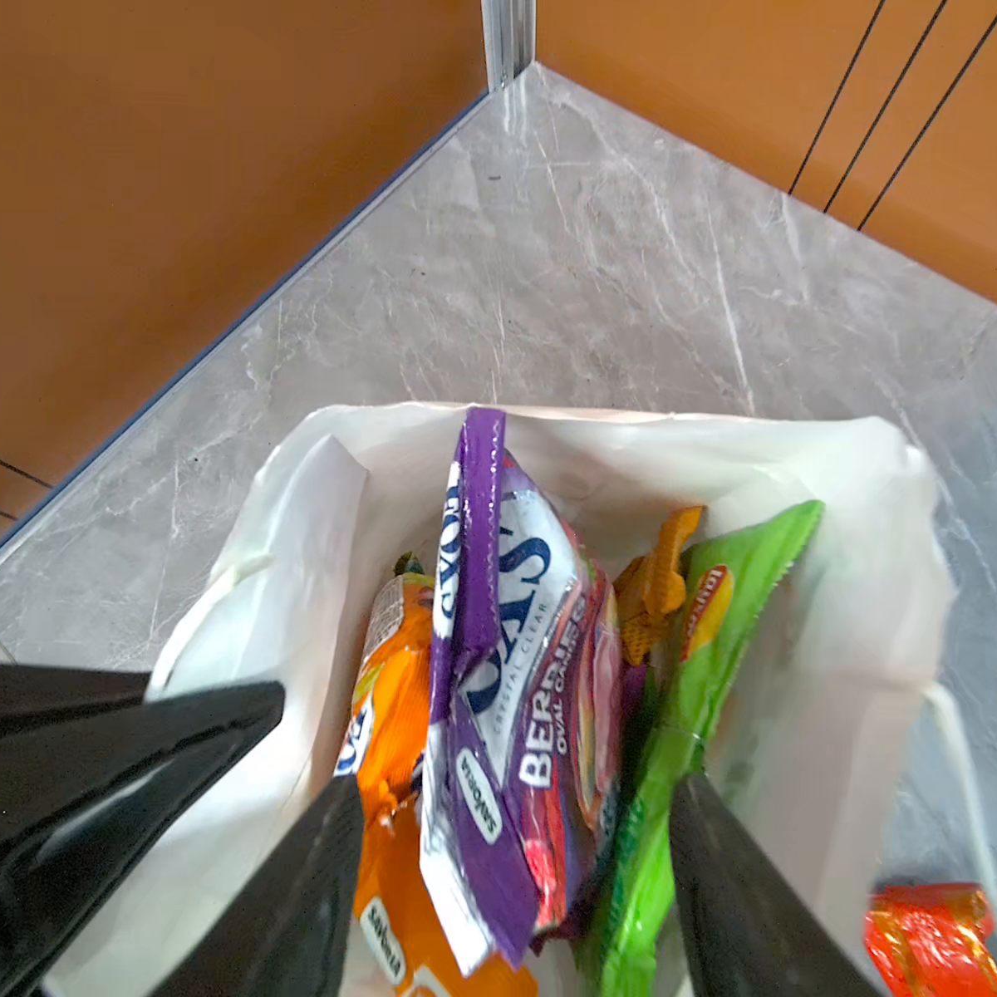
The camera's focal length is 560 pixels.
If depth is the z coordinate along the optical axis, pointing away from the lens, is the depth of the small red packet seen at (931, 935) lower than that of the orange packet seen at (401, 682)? no
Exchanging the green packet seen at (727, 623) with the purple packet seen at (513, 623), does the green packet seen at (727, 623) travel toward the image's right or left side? left
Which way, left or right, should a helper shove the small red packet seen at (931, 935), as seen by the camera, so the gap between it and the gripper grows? right
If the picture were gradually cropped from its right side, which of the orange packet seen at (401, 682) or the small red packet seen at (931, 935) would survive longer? the orange packet
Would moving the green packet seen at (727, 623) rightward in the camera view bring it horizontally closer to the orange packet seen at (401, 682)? no
